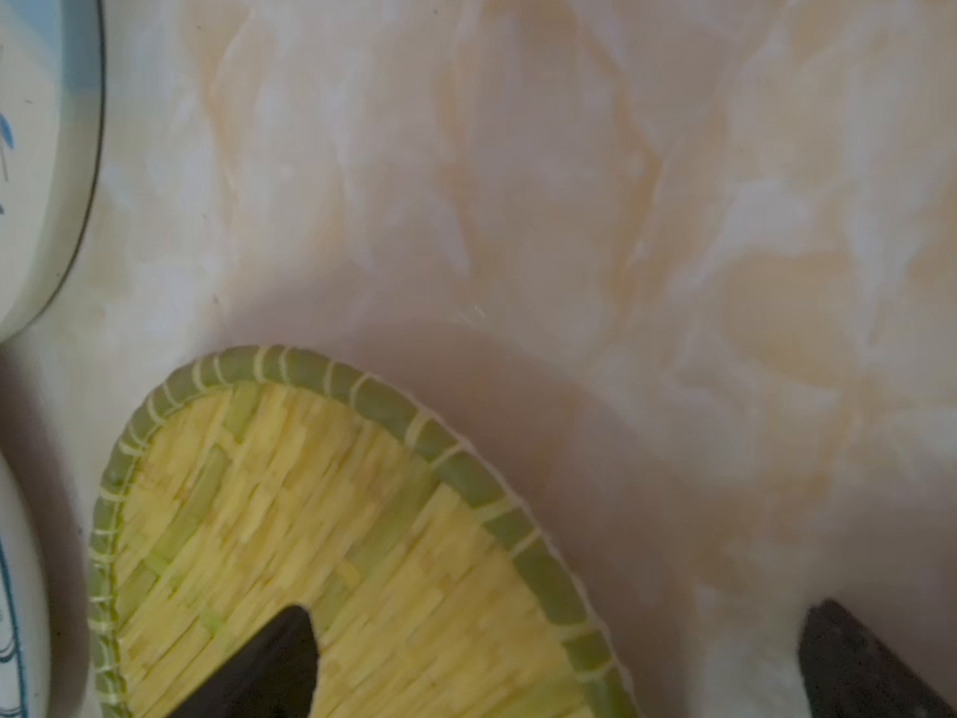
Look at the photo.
What's the horizontal offset of the yellow-green plate at pixel 329,561 from the tool tip in this view?
=> Around 5.5 centimetres to the left.
How far should the end effector advance along its axis to be level with the yellow-green plate at pixel 329,561?
=> I'd say 3.5 centimetres.
